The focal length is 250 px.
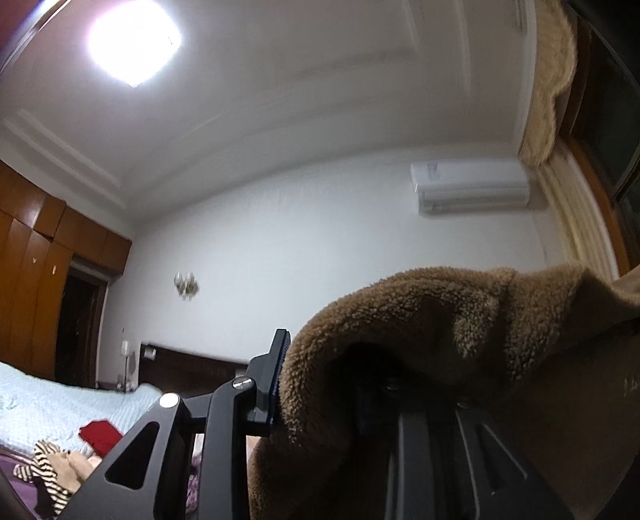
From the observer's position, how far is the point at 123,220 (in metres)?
2.66

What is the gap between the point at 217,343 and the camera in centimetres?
169.1

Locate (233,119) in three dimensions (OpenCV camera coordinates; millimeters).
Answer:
(-618, -1154, 1535)

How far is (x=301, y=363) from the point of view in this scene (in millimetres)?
72

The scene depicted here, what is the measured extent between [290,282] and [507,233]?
4.923ft

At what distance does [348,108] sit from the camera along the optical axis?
4.736ft

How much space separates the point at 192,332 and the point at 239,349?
527 millimetres

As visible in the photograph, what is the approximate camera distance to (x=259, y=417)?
0.07m

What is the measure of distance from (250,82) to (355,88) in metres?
0.71

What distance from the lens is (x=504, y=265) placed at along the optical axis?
3.846 ft

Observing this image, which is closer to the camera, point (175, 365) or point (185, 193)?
point (175, 365)

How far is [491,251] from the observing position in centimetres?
122.8

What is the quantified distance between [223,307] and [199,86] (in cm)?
168.4

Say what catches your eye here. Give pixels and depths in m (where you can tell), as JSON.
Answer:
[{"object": "brown fleece garment", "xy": [460, 360], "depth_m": 0.069}, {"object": "red cloth", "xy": [100, 436]}, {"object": "bed", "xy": [48, 404]}, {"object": "striped cloth", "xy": [48, 476]}]

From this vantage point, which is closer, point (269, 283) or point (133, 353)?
point (269, 283)

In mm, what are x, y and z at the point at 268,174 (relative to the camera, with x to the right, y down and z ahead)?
(-419, -867, 2063)

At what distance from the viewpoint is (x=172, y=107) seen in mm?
1367

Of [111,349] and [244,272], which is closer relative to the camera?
[244,272]
